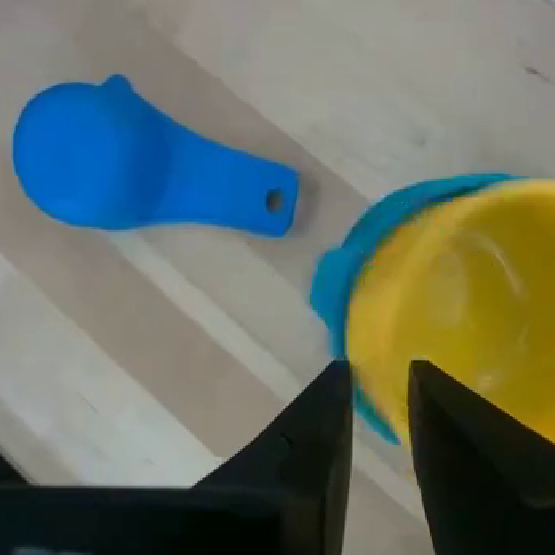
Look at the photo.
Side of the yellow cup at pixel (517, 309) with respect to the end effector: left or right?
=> Right
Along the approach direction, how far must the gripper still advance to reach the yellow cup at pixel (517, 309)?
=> 44 millimeters
